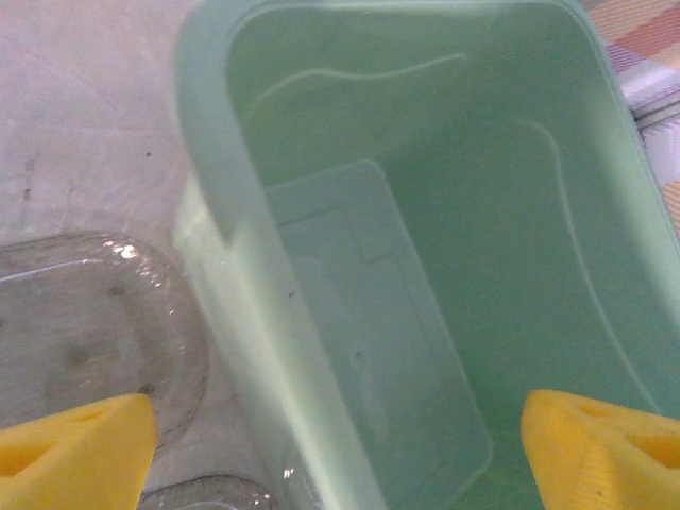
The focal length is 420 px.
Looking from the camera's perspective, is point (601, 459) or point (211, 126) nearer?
point (601, 459)

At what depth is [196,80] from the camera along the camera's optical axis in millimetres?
114

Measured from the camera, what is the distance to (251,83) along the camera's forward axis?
165 millimetres

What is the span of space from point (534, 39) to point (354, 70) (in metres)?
0.118

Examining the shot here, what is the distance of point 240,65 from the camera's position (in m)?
0.141

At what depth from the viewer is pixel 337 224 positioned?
35.3cm

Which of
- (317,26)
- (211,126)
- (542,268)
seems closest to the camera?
(211,126)

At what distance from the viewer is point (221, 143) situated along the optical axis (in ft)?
0.374

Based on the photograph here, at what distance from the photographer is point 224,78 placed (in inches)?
4.70

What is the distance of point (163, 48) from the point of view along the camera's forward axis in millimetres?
310

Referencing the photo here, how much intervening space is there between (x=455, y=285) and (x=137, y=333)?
256 mm

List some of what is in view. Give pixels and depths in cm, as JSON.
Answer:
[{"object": "plate", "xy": [85, 329], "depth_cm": 25.3}, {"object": "bin", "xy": [228, 213], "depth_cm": 11.3}]

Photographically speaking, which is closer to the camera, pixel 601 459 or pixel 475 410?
pixel 601 459

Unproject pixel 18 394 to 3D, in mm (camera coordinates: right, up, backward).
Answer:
(-177, -78, -232)

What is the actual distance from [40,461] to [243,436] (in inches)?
9.61

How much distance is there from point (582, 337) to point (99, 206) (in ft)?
1.121

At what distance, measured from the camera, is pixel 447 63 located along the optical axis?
229 mm

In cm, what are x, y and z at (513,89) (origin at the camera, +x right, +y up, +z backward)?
(12.0, 11.1, -27.6)
